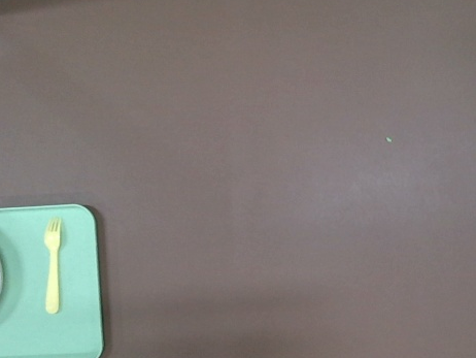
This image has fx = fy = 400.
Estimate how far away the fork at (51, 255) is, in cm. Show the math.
Actual size ≈ 15.7 cm
Endpoints: (50, 313), (53, 218)
Size in pixels = √((53 - 50)² + (313 - 218)²) = 95 px
Depth = focal length × actual size / size in pixels = 400 × 15.7 / 95 = 66.1 cm
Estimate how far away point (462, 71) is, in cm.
62.0
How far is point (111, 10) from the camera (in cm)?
63.7
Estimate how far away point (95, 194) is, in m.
0.649
